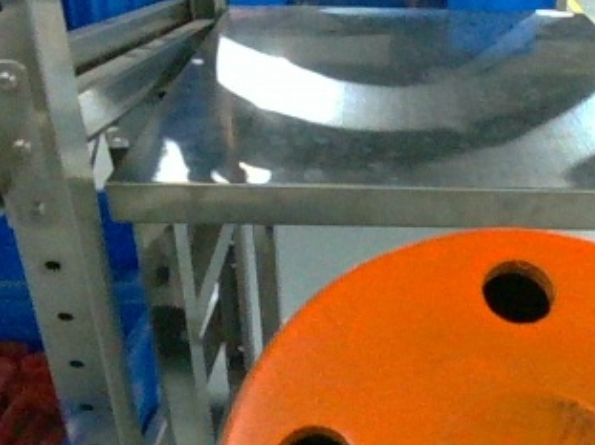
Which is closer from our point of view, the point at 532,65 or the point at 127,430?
the point at 127,430

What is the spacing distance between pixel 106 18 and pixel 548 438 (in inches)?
36.41

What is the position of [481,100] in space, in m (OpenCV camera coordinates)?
(0.198, -0.131, 0.816)

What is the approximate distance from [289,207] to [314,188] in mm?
27

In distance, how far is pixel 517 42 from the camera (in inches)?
39.70

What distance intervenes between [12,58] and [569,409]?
514 millimetres

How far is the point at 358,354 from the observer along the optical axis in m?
0.080

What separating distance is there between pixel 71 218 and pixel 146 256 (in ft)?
0.354

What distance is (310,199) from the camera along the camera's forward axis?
2.104 ft

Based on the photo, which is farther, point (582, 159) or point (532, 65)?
point (532, 65)

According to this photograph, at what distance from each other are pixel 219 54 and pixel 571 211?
1.703 ft

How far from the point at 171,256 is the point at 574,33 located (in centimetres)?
67.8

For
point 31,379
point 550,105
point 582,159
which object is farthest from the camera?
point 31,379

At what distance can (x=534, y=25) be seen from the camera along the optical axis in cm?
107.7

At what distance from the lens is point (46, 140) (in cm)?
55.3

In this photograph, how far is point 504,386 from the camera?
7.7 cm

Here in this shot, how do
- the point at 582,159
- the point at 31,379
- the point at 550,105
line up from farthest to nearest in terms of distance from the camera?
the point at 31,379 > the point at 550,105 > the point at 582,159

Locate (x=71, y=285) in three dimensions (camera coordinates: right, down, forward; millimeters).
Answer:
(-174, 50, 614)

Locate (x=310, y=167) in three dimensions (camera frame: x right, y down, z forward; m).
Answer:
(0.013, -0.048, 0.674)

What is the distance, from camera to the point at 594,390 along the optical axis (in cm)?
7.5

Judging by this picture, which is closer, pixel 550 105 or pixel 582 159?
pixel 582 159

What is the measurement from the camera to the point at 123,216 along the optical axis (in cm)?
65.3

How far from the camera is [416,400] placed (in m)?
0.077
